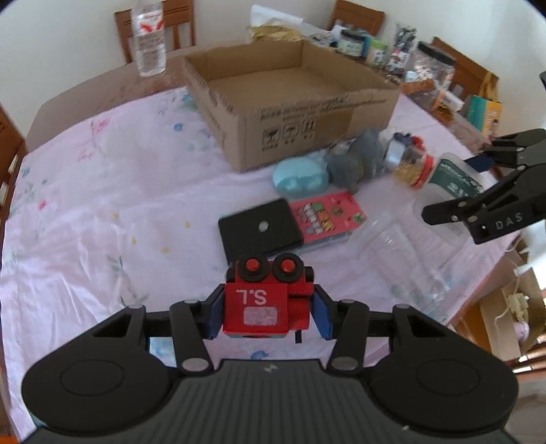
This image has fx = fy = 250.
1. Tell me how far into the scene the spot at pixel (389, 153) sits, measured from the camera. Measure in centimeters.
about 26.7 cm
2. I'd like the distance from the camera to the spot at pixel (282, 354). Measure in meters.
about 0.176 m
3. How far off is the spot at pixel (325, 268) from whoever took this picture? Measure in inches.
about 8.5 in
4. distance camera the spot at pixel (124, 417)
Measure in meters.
about 0.036 m
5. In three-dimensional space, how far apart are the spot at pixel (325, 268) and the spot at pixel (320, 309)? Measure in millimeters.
about 101 mm
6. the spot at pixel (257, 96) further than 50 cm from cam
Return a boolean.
false
